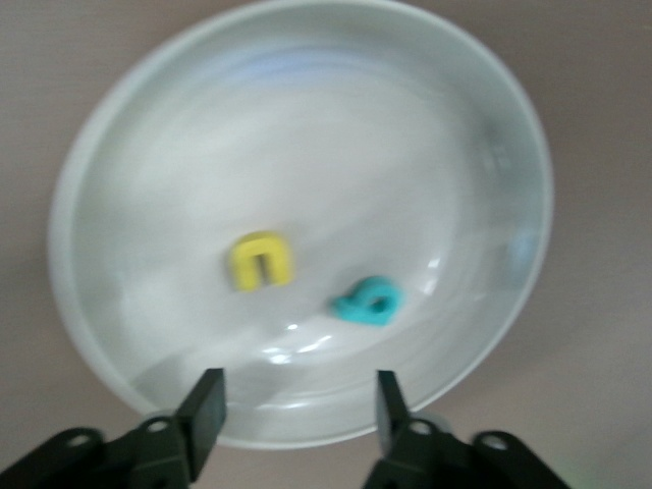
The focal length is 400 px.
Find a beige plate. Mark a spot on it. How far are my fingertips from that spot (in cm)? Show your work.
Where the fingertips would meet: pixel (302, 389), depth ≈ 16.4 cm
Beige plate: pixel (122, 336), depth ≈ 16.2 cm
Ahead = object depth − fingertip depth = 16.2 − 16.4 = -0.2 cm
Right of the fingertips ≈ -7.4 cm
Down from the fingertips ≈ -2.2 cm
Total distance = √(ahead² + right² + down²) = √((-0.2)² + (-7.4)² + (-2.2)²) = 7.7 cm
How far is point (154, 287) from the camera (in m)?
0.164
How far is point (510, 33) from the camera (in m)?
0.163
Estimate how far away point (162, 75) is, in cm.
12.2
